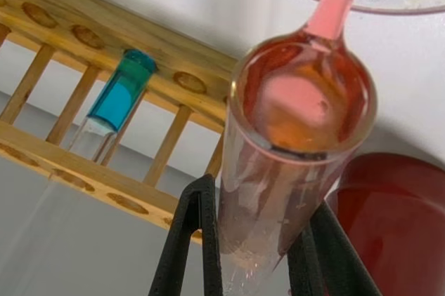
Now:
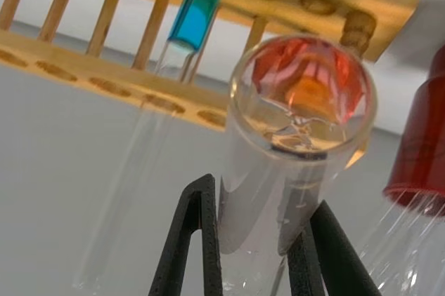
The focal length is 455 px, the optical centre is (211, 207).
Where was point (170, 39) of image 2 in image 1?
[89, 116]
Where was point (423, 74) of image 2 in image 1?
[334, 181]
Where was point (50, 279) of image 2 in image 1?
out of view
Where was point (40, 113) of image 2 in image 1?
out of view
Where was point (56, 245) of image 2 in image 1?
out of view
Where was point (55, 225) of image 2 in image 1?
out of view
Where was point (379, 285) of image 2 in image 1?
out of view
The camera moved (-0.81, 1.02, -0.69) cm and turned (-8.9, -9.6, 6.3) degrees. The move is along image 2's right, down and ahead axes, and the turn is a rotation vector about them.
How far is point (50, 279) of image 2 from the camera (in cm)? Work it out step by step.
Same point in image 1: out of view, so can't triangulate
Estimated depth ~ 43.8 cm
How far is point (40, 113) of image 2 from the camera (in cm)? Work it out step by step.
Same point in image 1: out of view, so can't triangulate
Estimated depth ~ 44.7 cm
